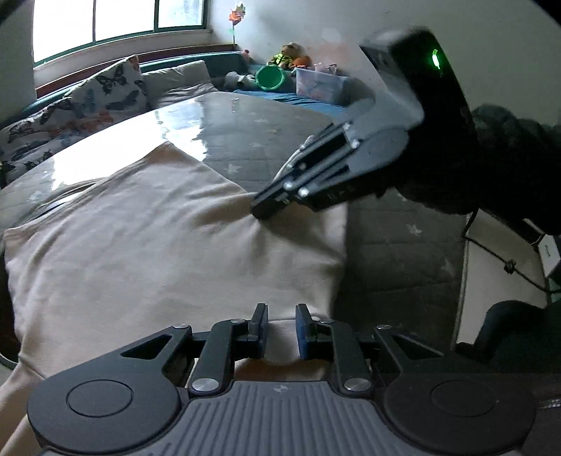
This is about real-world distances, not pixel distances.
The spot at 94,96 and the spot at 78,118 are 0.174 m apart.
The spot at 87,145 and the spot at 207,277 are 0.428 m apart.
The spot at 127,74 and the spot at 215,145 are 1.663 m apart.
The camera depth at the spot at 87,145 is 0.367 m.
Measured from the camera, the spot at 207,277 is 0.188 m away.
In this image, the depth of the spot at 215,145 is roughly 0.362 m.
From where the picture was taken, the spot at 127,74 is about 1.247 m away.
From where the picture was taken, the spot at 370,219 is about 0.267 m away.
